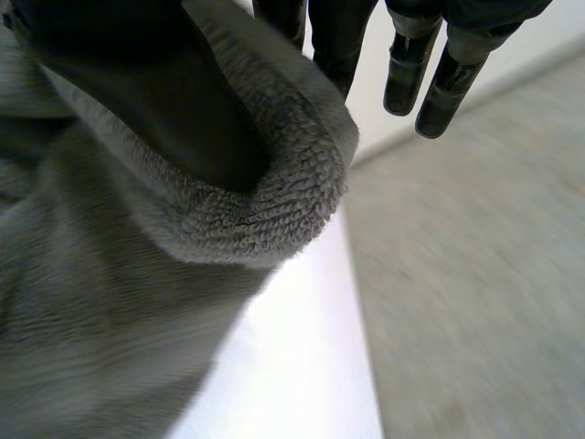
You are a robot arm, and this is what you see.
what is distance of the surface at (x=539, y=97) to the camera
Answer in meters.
In this image, the depth of the surface at (x=539, y=97) is roughly 0.721 m.
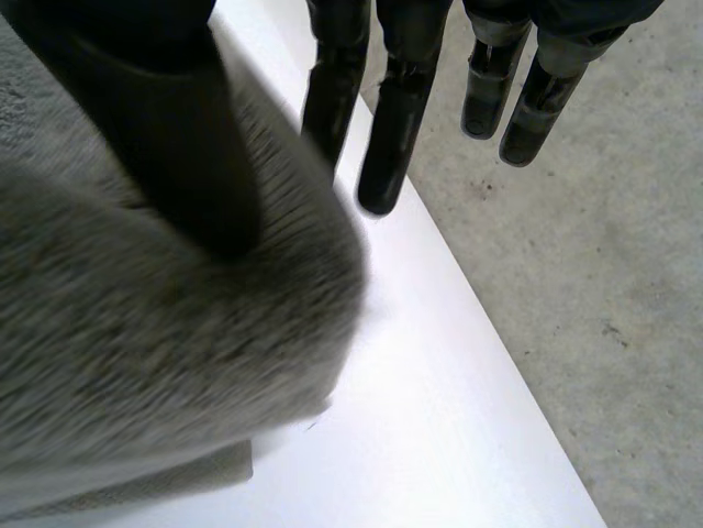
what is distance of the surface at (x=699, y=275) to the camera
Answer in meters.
In this image, the depth of the surface at (x=699, y=275) is roughly 0.414 m.
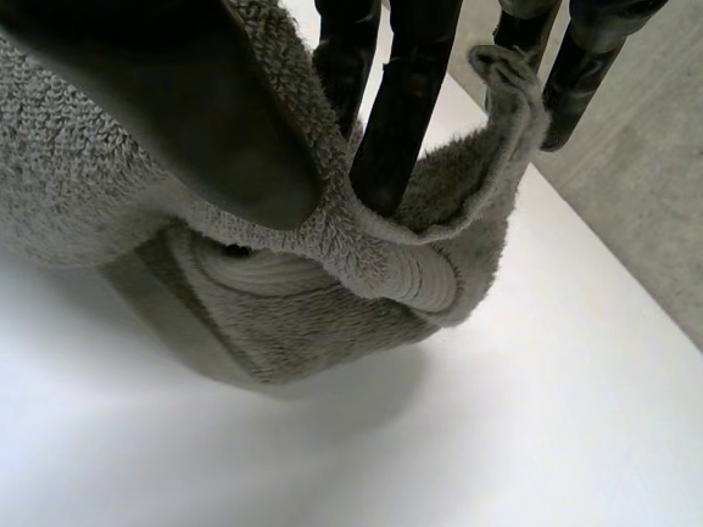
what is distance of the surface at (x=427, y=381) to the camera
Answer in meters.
In this image, the depth of the surface at (x=427, y=381) is roughly 0.298 m.
